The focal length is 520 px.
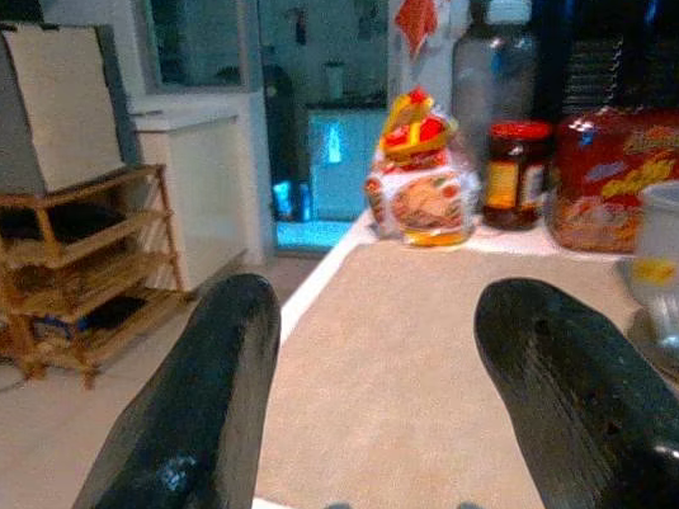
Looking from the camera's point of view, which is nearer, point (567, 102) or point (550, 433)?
point (550, 433)

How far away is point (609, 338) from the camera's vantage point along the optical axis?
71 millimetres

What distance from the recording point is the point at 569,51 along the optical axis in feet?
1.992

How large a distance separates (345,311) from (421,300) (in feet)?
0.196

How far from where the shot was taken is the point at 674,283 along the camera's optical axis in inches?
13.40

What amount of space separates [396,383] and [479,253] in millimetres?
224

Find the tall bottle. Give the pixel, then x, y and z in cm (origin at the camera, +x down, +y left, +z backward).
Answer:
[498,69], at (-19.7, -16.8, -54.8)

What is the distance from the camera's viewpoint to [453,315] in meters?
0.369

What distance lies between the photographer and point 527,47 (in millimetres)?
542

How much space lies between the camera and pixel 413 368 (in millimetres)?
305

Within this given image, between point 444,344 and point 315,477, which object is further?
point 444,344

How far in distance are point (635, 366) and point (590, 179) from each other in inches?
17.20

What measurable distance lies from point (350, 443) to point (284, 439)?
0.032 meters

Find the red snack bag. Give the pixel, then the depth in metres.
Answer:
(644,171), 0.438 metres

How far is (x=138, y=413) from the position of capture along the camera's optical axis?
0.062m

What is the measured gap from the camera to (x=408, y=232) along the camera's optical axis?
49.5cm

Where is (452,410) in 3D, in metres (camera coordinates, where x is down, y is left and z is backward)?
(0.081, -0.059, -0.267)

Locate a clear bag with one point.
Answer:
[421, 191]

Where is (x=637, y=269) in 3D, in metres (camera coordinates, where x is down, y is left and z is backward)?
(0.011, -0.216, -0.371)

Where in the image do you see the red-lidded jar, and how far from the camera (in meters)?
(517,171), 0.516 meters
